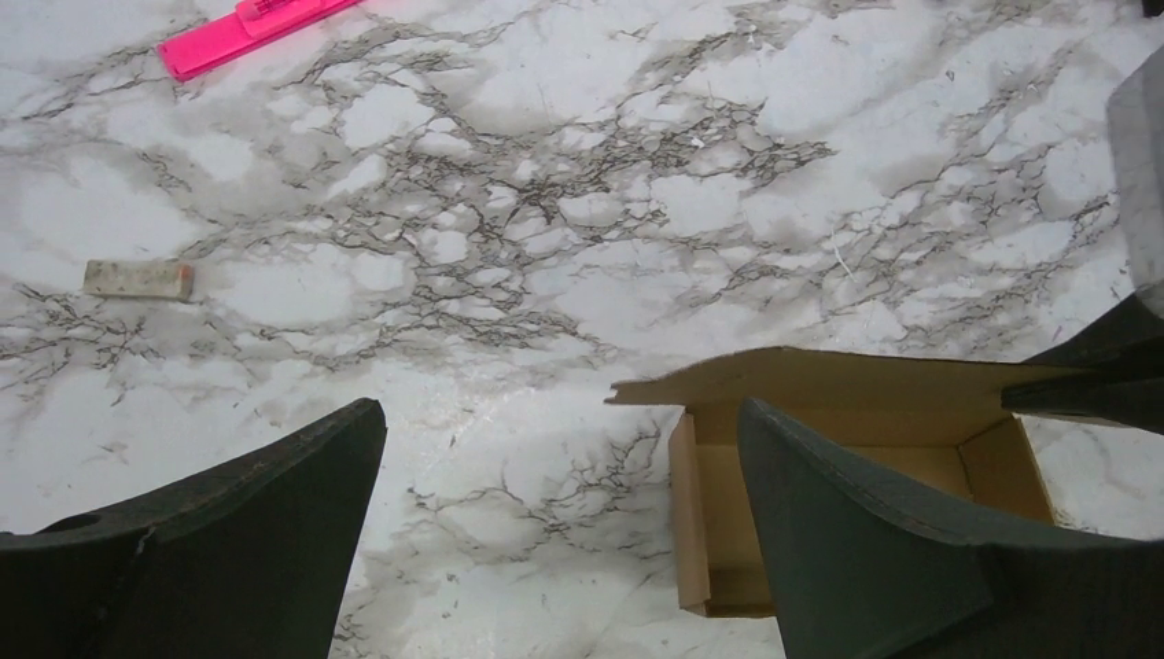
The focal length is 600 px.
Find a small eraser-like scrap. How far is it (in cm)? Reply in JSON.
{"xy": [114, 278], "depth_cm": 33.8}
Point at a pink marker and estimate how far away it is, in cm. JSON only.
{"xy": [240, 37], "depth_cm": 37.4}
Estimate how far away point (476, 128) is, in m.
0.379
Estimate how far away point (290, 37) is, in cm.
38.4
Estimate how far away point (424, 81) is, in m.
0.383
